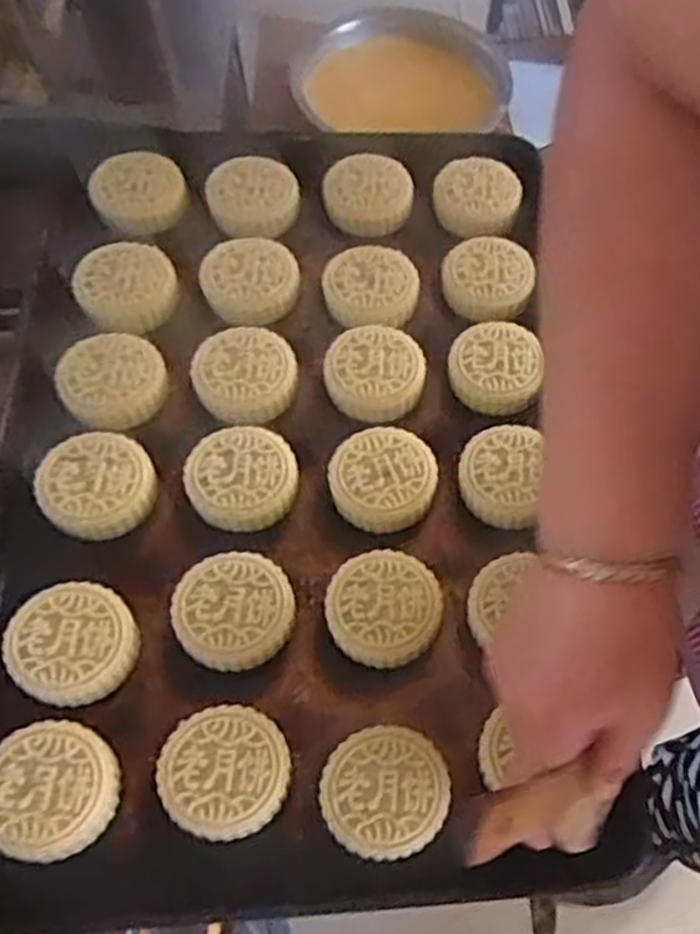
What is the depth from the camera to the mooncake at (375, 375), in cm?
62.8
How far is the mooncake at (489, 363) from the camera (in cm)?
63.4
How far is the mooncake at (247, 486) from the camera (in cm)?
57.6
